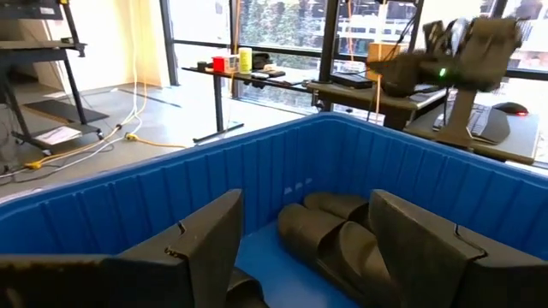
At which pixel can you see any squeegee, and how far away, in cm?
Not visible
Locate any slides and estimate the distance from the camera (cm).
(330, 235), 44 cm
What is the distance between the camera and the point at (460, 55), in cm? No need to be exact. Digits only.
47
